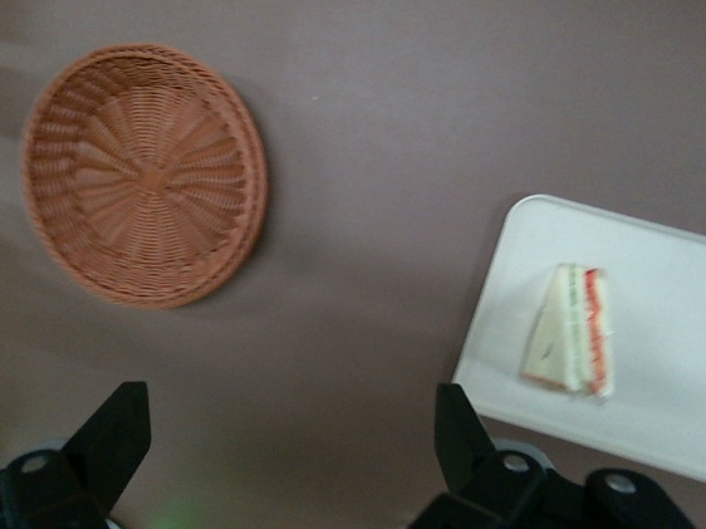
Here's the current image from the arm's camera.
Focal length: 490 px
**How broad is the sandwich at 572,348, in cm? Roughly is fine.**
~7 centimeters

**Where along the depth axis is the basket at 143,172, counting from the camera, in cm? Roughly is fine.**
~58 centimeters

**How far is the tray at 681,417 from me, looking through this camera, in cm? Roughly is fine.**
~55 centimeters

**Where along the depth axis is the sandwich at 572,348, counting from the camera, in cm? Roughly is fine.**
~52 centimeters

